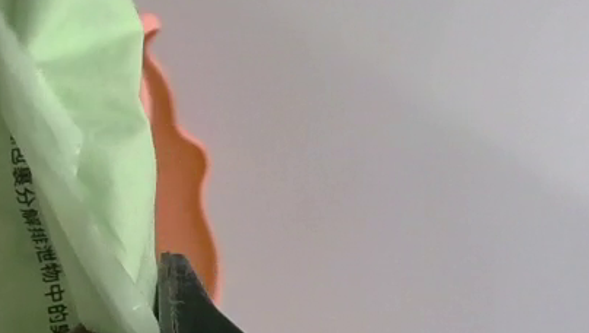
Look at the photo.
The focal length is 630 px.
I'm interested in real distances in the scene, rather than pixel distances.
d(the point at [139, 329], the point at [190, 213])	57.3 centimeters
straight-line distance the point at [258, 268] to the point at [165, 187]	15.8 centimeters
estimated depth of the point at [199, 240]	66.8 centimeters
depth of the point at [473, 263]	76.0 centimeters
